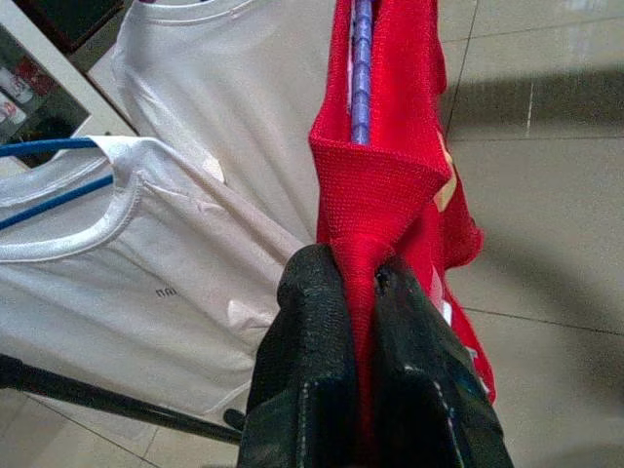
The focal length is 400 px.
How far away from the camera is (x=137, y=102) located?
54.7 centimetres

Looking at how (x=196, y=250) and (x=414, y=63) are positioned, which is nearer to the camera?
(x=414, y=63)

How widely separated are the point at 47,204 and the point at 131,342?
240mm

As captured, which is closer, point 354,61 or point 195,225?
point 354,61

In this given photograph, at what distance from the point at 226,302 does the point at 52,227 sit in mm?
202

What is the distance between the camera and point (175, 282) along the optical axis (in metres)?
0.427

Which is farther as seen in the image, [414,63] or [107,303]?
[107,303]

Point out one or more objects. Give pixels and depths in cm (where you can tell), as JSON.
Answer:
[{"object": "pale tiled floor", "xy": [546, 224]}, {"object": "blue hanger", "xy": [51, 203]}, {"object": "purple hanger", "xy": [361, 68]}, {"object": "dark bar", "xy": [108, 402], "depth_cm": 49.3}, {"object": "red shirt", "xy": [390, 186], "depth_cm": 8.0}]

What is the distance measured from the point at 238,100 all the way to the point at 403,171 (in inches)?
22.21

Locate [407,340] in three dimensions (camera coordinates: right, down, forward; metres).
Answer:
(0.014, 0.017, 0.062)

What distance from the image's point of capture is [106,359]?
1.648 ft

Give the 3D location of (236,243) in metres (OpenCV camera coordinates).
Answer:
(-0.083, 0.010, 0.408)

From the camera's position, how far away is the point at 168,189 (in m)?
0.345

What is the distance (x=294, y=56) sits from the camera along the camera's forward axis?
1.879ft

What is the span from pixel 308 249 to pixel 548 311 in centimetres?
96.9

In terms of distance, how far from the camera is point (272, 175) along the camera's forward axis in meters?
0.719

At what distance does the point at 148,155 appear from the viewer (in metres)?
0.318

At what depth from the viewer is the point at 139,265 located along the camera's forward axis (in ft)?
1.319
